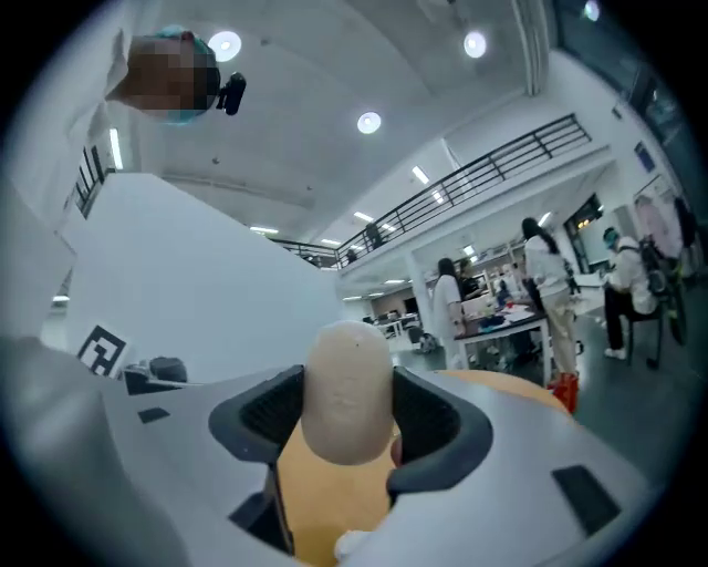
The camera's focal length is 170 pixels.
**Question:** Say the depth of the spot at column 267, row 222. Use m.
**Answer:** 5.65 m

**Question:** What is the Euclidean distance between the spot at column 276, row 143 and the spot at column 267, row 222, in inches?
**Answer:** 120 in

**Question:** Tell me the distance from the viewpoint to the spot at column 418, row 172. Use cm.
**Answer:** 444 cm

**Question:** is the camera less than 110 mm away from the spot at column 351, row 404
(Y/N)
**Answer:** Y

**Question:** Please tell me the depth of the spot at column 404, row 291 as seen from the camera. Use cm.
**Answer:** 613 cm

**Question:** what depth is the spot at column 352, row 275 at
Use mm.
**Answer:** 4838 mm

